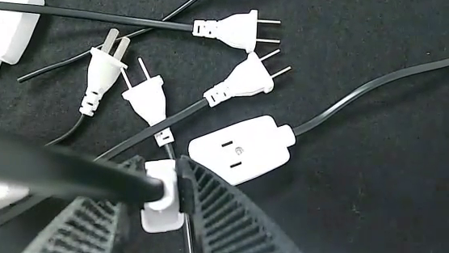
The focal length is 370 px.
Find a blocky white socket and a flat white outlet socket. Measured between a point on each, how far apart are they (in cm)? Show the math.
Blocky white socket: at (6, 29), depth ≈ 22.2 cm
Flat white outlet socket: at (243, 145), depth ≈ 19.5 cm
Gap across the image ≈ 15.5 cm
Depth gap = 22.2 − 19.5 = 2.7 cm
Distance = √(gap across the image² + depth gap²) = √(15.5² + 2.7²) = 15.7 cm
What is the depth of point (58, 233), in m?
0.093
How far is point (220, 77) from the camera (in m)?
0.225
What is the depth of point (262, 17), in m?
0.232
